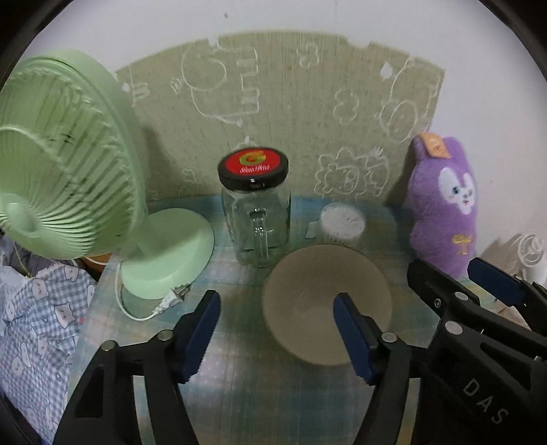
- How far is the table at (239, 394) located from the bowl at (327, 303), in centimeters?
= 13.8
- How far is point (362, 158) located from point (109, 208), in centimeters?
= 32.5
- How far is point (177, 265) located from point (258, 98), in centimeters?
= 25.2
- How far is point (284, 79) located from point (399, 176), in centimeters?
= 24.0
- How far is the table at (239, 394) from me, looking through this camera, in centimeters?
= 17.8
